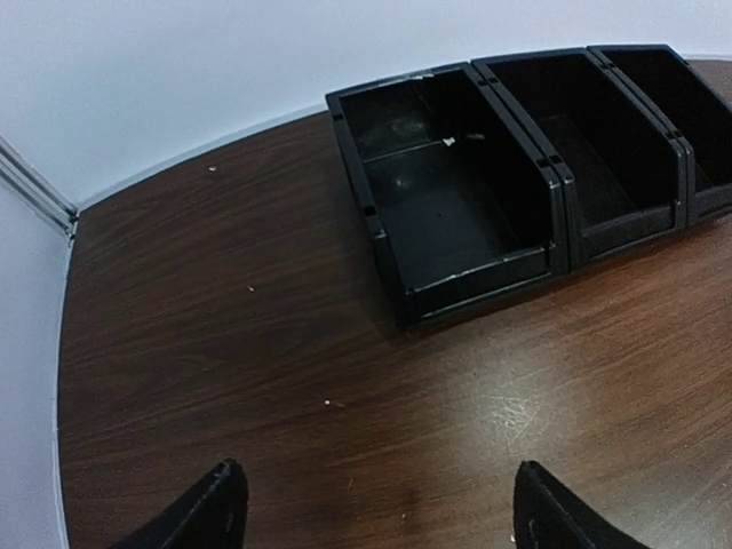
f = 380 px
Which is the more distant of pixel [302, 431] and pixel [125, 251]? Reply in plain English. Of pixel [302, 431] and pixel [125, 251], the camera is farther from pixel [125, 251].
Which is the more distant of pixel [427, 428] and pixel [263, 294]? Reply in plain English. Of pixel [427, 428] and pixel [263, 294], the camera is farther from pixel [263, 294].
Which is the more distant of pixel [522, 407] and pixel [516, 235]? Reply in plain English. Of pixel [522, 407] and pixel [516, 235], the camera is farther from pixel [516, 235].
